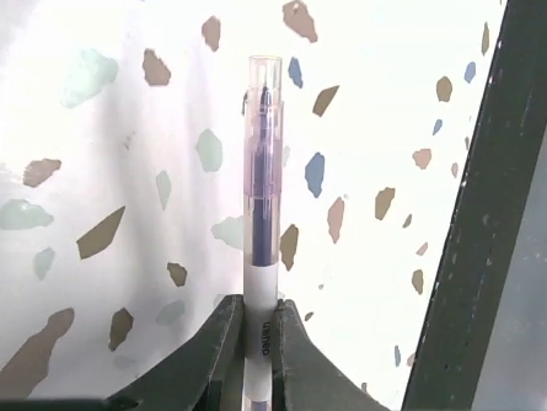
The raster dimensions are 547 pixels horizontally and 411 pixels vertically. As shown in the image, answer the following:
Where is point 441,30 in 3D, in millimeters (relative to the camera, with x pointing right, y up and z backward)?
(90, 93, -257)

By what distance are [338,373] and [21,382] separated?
9.2 centimetres

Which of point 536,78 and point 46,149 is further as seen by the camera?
point 536,78

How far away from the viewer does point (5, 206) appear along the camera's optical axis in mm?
121

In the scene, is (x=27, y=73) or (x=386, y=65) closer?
(x=27, y=73)

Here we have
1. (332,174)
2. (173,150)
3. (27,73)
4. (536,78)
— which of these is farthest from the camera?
(536,78)

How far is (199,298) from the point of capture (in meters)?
0.169

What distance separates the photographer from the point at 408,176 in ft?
0.841

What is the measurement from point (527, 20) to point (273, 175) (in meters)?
0.293

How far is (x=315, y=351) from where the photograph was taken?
9.9 centimetres

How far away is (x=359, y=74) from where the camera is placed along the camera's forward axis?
0.213 m

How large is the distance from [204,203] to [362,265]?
105 millimetres

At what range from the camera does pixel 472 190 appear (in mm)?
313

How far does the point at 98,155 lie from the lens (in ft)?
0.446

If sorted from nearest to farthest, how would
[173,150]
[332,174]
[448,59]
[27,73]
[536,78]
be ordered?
[27,73]
[173,150]
[332,174]
[448,59]
[536,78]

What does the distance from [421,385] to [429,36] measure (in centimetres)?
21.4

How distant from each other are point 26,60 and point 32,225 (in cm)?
4.1

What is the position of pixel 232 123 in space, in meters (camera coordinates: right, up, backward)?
(-0.014, 0.028, -0.168)

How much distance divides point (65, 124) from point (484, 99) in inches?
10.42

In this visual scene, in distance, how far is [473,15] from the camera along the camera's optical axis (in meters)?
0.279

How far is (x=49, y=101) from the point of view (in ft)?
0.410

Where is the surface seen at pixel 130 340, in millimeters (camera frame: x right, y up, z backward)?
(-45, -43, -151)

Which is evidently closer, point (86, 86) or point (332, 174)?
point (86, 86)
